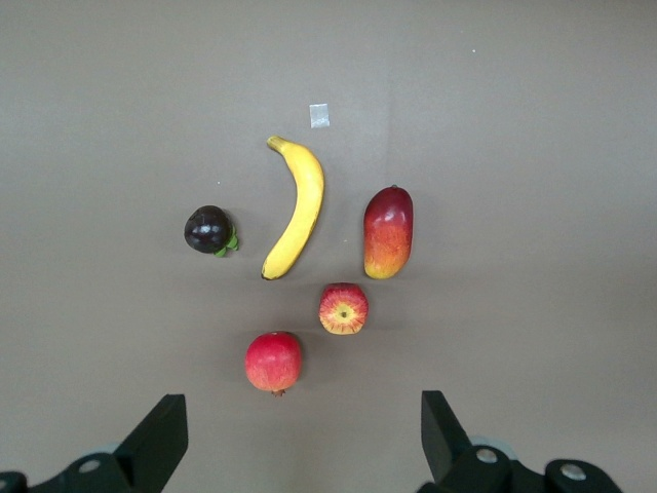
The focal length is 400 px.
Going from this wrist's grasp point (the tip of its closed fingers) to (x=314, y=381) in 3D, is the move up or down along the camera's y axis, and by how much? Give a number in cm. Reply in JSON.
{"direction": "down", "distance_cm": 13.1}

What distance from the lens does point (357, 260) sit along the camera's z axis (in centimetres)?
55.8

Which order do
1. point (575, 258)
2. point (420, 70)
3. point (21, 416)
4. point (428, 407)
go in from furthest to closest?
point (21, 416)
point (575, 258)
point (420, 70)
point (428, 407)

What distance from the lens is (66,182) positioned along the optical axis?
1.799 ft

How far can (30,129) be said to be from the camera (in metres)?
0.538

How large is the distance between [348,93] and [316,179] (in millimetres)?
122

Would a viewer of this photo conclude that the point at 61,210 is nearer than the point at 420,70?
No

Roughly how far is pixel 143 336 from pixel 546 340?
0.588 meters

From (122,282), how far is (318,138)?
348 mm

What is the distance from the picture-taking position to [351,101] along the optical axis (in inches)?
20.58

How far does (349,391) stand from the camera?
590mm

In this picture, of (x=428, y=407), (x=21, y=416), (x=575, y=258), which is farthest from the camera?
(x=21, y=416)

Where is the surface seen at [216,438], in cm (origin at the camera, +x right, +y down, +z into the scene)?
(-17.8, 28.8, 60.8)

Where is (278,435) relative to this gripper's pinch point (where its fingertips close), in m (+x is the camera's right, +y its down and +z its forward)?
(-0.071, 0.220, 0.441)

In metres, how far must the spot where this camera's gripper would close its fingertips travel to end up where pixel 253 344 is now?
0.397

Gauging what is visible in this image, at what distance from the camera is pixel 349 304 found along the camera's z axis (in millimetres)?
506

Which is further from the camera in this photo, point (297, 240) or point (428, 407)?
point (297, 240)

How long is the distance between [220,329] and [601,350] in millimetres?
553

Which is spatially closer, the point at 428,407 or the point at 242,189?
the point at 428,407

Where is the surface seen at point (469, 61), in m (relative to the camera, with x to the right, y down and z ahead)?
(0.178, -0.246, 0.511)

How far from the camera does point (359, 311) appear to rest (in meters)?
0.507

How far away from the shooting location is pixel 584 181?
53.2cm

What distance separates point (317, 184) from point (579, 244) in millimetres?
370

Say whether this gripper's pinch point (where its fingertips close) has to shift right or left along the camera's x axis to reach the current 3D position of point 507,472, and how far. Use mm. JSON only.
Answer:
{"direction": "right", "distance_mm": 54}

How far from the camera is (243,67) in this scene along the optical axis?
1.703 ft

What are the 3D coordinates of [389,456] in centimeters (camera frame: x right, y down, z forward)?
(8.9, 31.5, 60.6)

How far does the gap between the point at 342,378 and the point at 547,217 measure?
1.206ft
